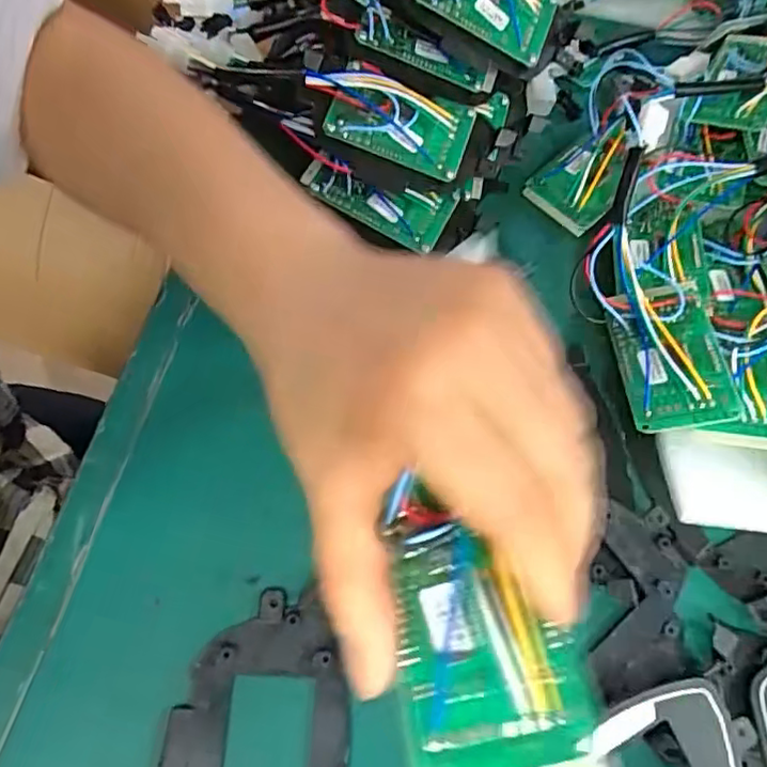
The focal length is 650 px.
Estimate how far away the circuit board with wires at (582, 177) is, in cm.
39.7
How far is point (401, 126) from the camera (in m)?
0.351
